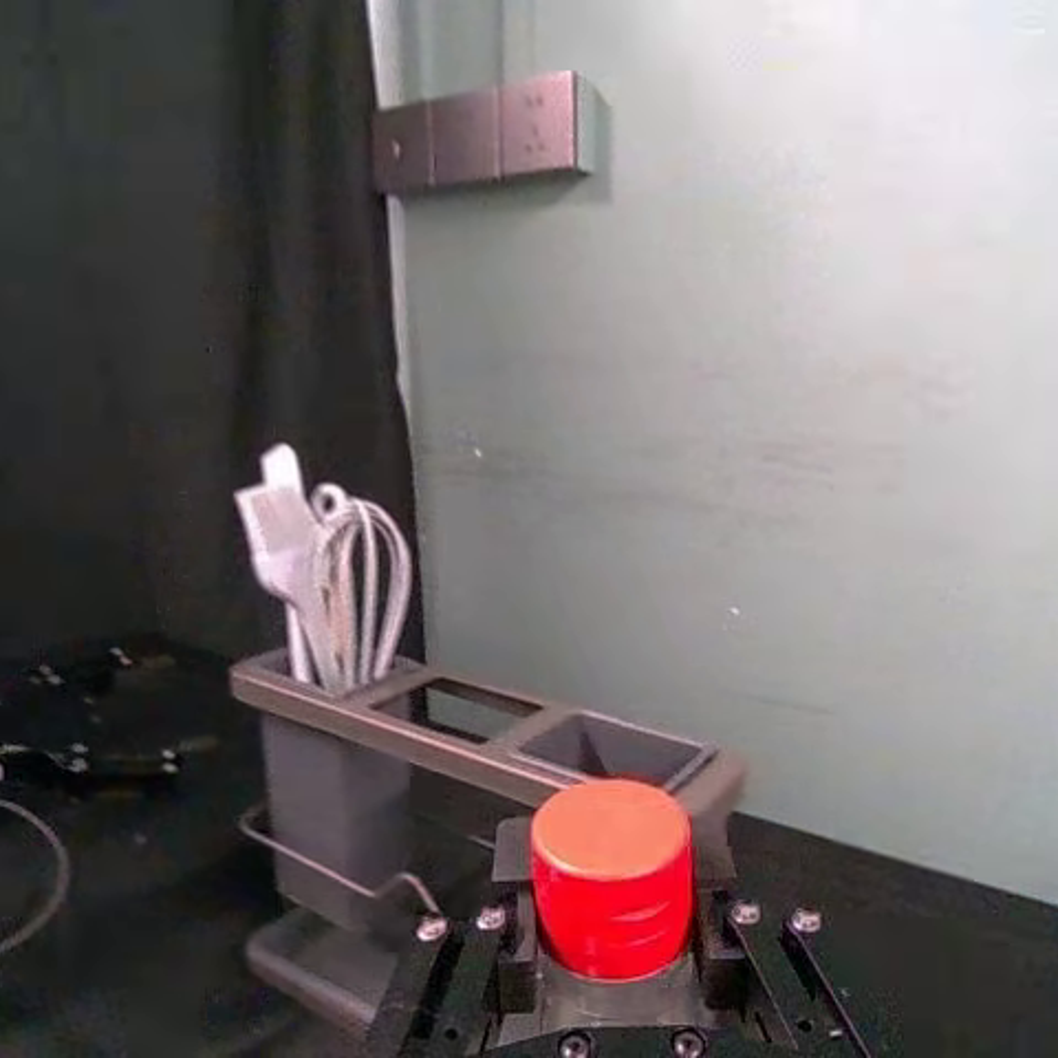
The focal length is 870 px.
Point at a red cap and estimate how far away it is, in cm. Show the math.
Location: (611, 838)
Edge pixels: (611, 781), (611, 979)
Span in pixels = 979 - 781 = 198 px
True span: about 2.9 cm
Depth = focal length * true span / span in pixels = 870 * 2.9 / 198 = 12.7 cm
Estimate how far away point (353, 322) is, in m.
0.982
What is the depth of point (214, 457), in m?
0.929
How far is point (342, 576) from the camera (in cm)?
39.0
